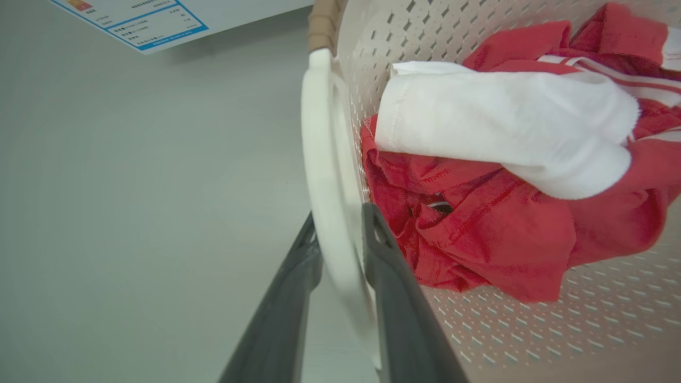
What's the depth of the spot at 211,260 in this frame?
26.6 centimeters
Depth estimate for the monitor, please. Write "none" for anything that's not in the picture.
none
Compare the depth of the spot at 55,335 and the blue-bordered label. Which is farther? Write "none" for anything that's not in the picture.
the spot at 55,335
